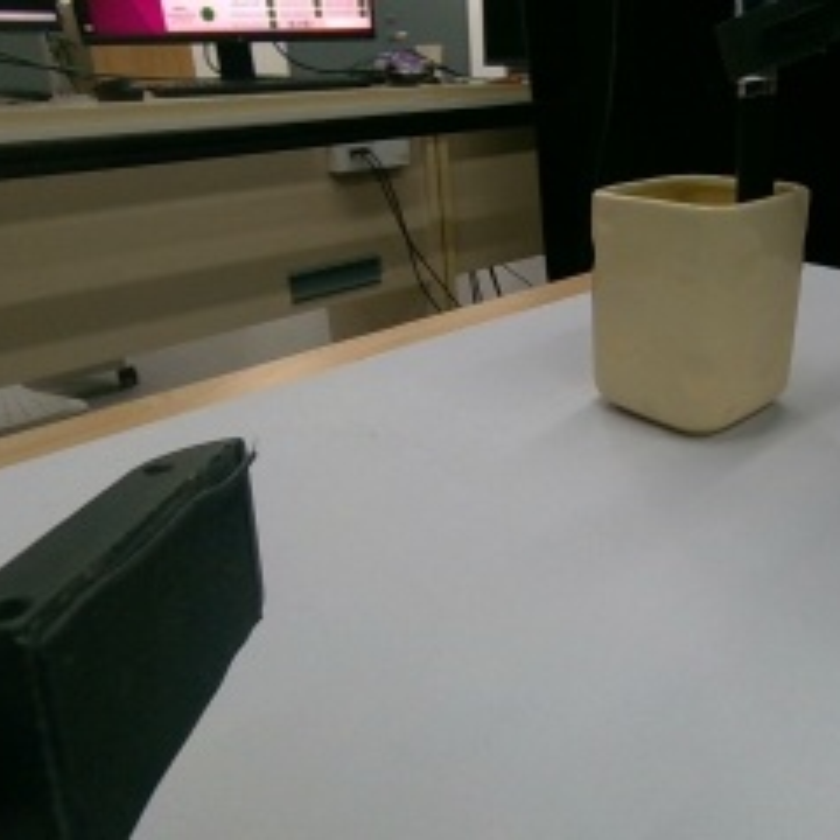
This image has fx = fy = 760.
[request] Which border of the image, left or right, is nearer to the cup?
A. right B. left
[reply] A.
[request] If this photo were flipped top-to-bottom, on which side would the cup appear, right or left?
A. right B. left
[reply] A.
